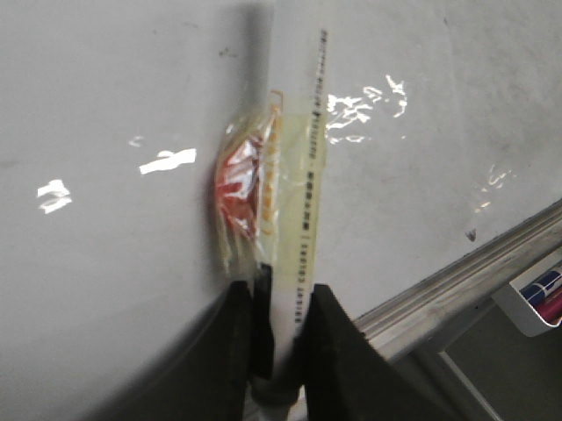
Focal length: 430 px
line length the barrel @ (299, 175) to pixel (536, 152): 6.3 inches
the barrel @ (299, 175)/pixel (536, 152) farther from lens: pixel (536, 152)
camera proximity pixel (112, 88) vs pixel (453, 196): pixel (112, 88)
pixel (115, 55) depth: 4.1 inches
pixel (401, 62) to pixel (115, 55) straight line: 3.9 inches
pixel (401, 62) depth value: 6.1 inches
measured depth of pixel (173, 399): 2.5 inches
